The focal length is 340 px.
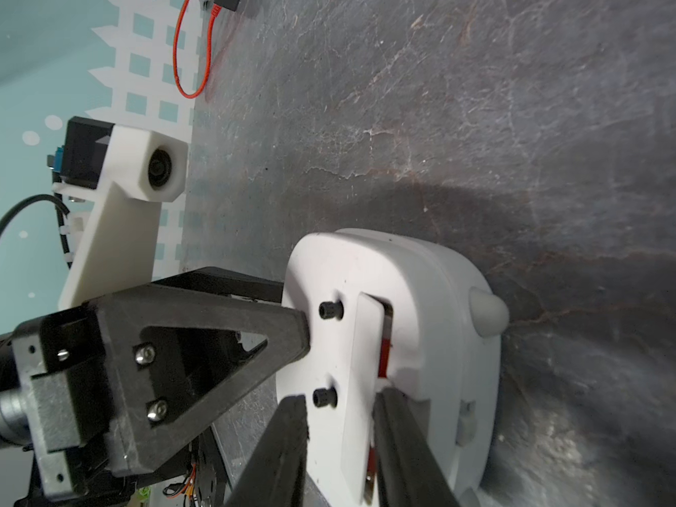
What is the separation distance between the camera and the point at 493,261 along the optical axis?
0.389ft

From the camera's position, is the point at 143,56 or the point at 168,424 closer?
the point at 168,424

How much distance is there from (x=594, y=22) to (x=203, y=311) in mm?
166

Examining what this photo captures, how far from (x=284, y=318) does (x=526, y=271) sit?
0.095m

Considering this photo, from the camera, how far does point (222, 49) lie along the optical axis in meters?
0.431

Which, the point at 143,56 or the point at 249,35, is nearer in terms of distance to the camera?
the point at 249,35

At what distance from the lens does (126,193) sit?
0.513 ft

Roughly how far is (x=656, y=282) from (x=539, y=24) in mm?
80

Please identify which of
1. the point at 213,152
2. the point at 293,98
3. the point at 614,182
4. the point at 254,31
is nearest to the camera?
the point at 614,182

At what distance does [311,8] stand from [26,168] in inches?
21.28

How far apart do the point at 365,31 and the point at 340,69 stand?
26 millimetres

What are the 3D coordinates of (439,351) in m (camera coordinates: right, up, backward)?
(0.029, -0.026, -0.101)

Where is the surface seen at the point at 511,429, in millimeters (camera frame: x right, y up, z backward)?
(55, -52, -112)

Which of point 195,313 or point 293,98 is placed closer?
point 195,313

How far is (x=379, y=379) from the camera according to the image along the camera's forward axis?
11.1cm

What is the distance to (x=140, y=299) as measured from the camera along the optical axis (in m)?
0.146

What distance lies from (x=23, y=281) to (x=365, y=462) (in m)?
0.657

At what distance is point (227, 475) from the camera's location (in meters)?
0.356

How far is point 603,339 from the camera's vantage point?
0.092 meters

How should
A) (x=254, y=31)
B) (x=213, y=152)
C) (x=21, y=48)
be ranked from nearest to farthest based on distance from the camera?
(x=254, y=31) < (x=213, y=152) < (x=21, y=48)

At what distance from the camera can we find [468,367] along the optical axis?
106mm

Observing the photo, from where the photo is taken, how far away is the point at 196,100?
22.09 inches

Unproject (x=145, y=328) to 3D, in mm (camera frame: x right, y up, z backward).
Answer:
(-84, -30, -151)
